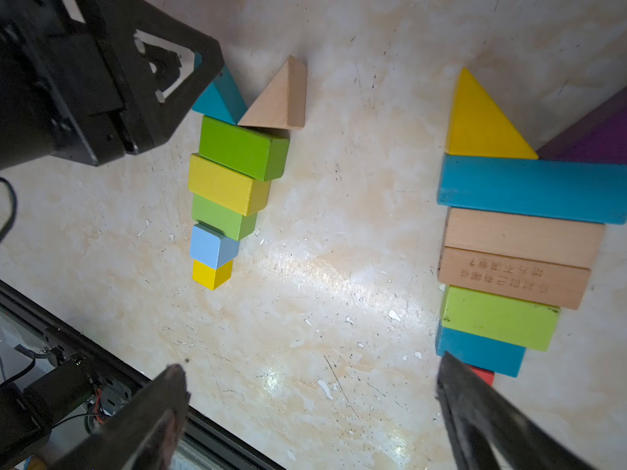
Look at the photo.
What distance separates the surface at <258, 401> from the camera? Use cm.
30.0 cm
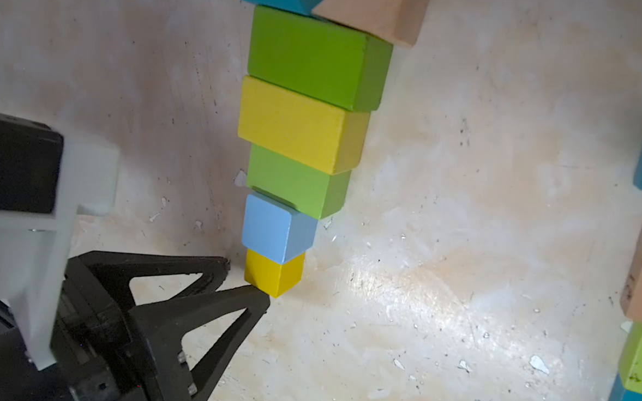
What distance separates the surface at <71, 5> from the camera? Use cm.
30.2 cm
